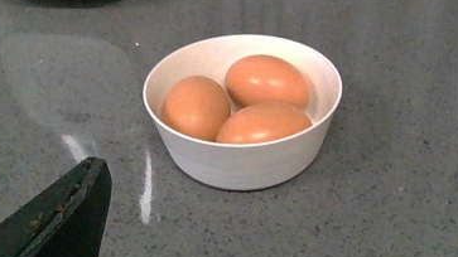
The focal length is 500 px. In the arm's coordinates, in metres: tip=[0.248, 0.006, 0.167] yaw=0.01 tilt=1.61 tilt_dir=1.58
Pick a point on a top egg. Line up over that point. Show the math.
Top egg: at (258, 78)
Going straight down, the gripper lands: below the image
Error right in the image ≈ -0.014 m
Error up in the image ≈ 0.201 m
Image right, in the arm's axes = (cos(yaw), sin(yaw)) = (cos(0.01), sin(0.01)) = (1.000, 0.010)
Image up, in the arm's axes = (-sin(yaw), cos(yaw)) = (-0.010, 1.000)
Move = error right × image right + error up × image up = -0.014 × (1.000, 0.010) + 0.201 × (-0.010, 1.000) = (-0.016, 0.201) m
New position = tip + move = (0.248, 0.006) + (-0.016, 0.201) = (0.232, 0.207) m
Distance to move = √((-0.016)² + 0.201²) = 0.202 m
Lined up before moving (within 0.02 m)? 0.202 ≥ 0.02, so no
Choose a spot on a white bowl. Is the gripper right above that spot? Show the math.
White bowl: at (218, 165)
Going straight down, the gripper lands: below the image
Error right in the image ≈ -0.035 m
Error up in the image ≈ 0.130 m
Image right, in the arm's axes = (cos(yaw), sin(yaw)) = (cos(0.01), sin(0.01)) = (1.000, 0.010)
Image up, in the arm's axes = (-sin(yaw), cos(yaw)) = (-0.010, 1.000)
Move = error right × image right + error up × image up = -0.035 × (1.000, 0.010) + 0.130 × (-0.010, 1.000) = (-0.036, 0.130) m
New position = tip + move = (0.248, 0.006) + (-0.036, 0.130) = (0.212, 0.136) m
Distance to move = √((-0.036)² + 0.130²) = 0.135 m
Lined up (within 0.02 m)? 0.135 ≥ 0.02, so no
